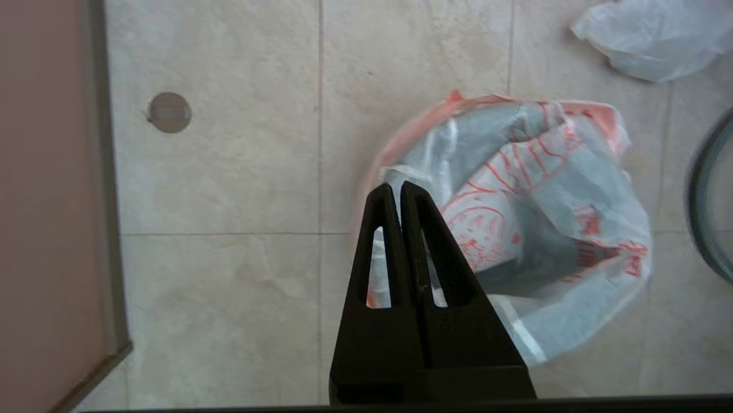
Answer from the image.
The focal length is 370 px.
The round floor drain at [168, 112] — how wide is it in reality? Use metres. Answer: 0.063 metres
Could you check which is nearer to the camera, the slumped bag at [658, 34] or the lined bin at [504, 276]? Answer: The lined bin
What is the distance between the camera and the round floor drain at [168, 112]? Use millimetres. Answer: 559 millimetres
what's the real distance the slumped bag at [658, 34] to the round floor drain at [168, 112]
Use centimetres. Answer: 74.1 centimetres
